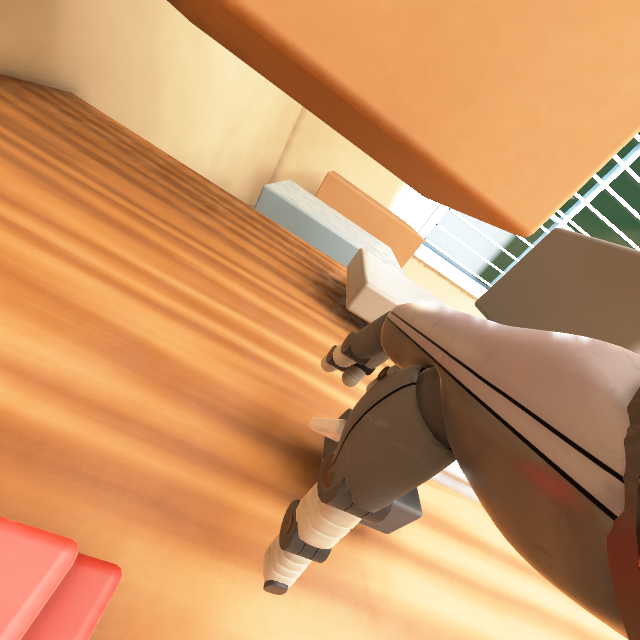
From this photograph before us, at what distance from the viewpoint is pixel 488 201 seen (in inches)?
8.38

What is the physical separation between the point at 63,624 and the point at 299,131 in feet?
8.466

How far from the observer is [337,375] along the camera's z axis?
30.0cm

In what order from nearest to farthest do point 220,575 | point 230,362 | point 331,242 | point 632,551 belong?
point 632,551 → point 220,575 → point 230,362 → point 331,242

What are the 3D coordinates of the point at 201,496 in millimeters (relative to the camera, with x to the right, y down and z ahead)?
(-67, 100, 149)

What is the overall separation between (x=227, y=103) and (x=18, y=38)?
2.506 ft

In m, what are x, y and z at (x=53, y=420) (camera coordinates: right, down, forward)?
(-0.141, 0.053, 0.139)

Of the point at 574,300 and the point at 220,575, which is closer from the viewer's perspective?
the point at 220,575

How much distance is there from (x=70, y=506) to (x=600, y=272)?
0.599 metres

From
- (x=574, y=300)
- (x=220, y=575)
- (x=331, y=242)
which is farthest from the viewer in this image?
(x=331, y=242)

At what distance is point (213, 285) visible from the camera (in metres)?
0.300

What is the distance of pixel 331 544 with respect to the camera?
0.320 ft

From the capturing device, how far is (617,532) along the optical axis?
3.4cm

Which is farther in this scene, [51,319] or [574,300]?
[574,300]

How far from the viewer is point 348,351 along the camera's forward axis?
160 mm

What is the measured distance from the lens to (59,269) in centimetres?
20.8

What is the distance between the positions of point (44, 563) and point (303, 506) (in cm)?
7.5

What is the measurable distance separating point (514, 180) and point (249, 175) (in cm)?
185.1

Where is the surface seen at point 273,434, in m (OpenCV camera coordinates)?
(-0.036, 0.088, 0.202)

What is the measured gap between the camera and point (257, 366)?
24.5 centimetres

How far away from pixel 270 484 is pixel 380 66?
29.0 centimetres

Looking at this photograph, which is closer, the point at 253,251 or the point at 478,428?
the point at 478,428

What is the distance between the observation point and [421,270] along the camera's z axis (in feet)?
8.441
